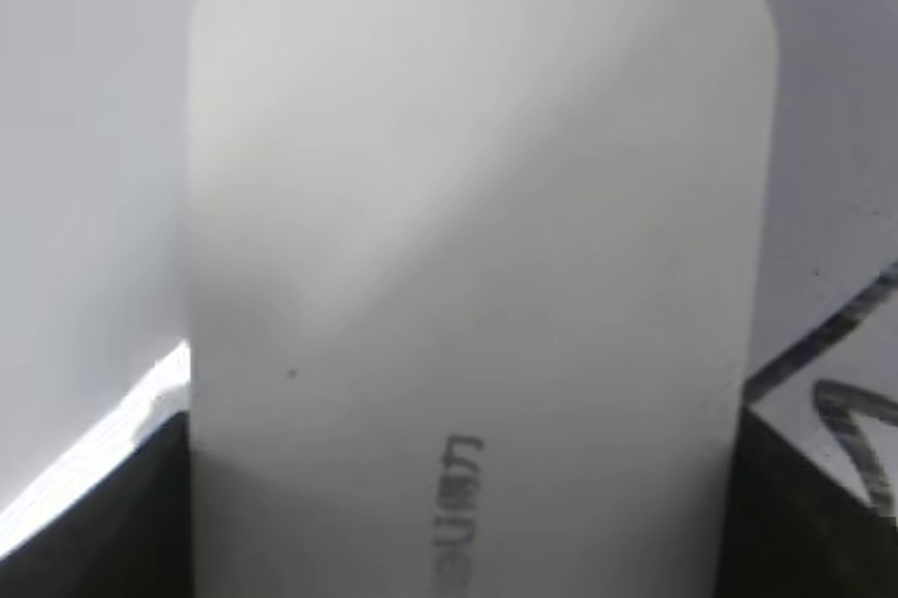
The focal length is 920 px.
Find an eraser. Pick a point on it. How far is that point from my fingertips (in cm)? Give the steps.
Where the fingertips would meet: at (451, 465), depth ~ 12.1 cm
Eraser: at (466, 325), depth ~ 9.5 cm
Ahead = object depth - fingertip depth = 9.5 - 12.1 = -2.6 cm
Right of the fingertips ~ 0.2 cm
Down from the fingertips ~ -2.0 cm
Straight-line distance = sqrt(ahead**2 + right**2 + down**2) = sqrt((-2.6)**2 + 0.2**2 + (-2.0)**2) = 3.3 cm
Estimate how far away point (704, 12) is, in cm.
9.2
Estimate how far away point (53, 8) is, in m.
0.141
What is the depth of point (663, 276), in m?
0.095
